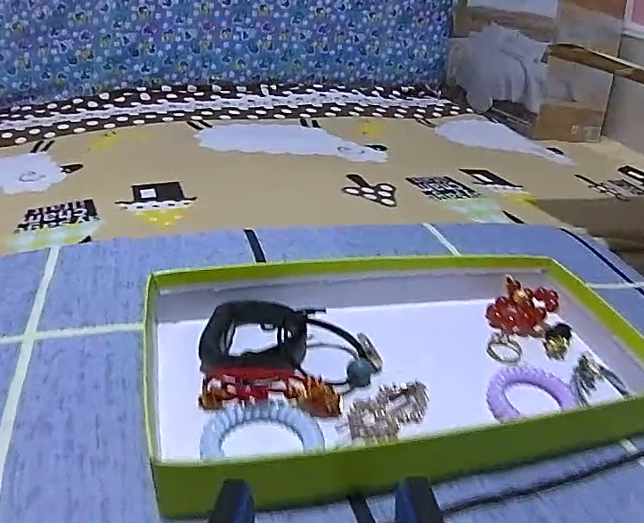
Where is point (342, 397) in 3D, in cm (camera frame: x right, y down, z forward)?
(1.0, 6.8, 26.8)

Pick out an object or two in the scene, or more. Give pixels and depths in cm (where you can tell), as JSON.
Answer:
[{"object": "green-walled tray", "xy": [419, 447], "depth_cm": 20.7}, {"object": "gold hair clip", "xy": [387, 409], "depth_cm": 26.1}, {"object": "purple coil tie", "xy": [529, 389]}, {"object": "sheep-print cover", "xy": [240, 177], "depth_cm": 80.0}, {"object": "cardboard box", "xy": [543, 35]}, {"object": "light blue coil tie", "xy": [259, 436]}]

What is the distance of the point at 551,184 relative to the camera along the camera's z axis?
935mm

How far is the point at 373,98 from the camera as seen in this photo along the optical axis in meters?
1.420

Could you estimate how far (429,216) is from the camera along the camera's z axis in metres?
0.699

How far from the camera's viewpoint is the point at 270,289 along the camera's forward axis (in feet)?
1.083

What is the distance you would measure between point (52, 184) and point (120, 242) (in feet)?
1.361

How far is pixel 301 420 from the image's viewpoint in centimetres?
24.4

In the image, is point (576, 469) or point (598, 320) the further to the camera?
point (598, 320)

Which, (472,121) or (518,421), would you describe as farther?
(472,121)

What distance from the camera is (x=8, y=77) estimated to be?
113.4 centimetres

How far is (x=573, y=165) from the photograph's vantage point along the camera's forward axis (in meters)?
1.101

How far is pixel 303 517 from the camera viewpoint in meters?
0.201

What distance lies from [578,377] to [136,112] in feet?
3.580

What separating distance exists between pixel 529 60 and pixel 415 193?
726 mm

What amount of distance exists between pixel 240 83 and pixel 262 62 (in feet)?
0.256

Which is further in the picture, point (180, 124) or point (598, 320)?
point (180, 124)

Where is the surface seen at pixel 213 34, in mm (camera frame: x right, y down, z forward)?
(-270, -586, 1297)
